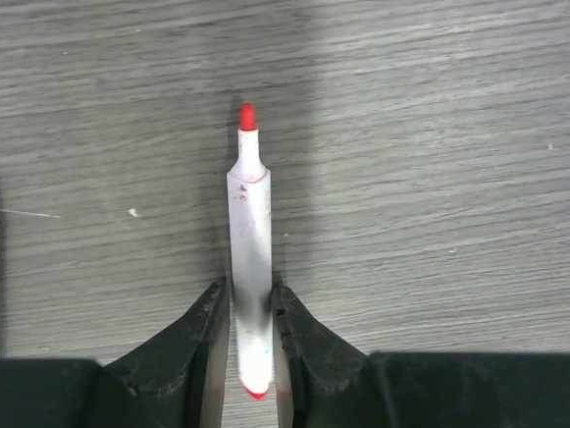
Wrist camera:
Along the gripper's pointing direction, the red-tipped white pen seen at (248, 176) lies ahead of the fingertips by 0.8 cm.
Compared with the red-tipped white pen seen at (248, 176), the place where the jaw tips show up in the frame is lower.
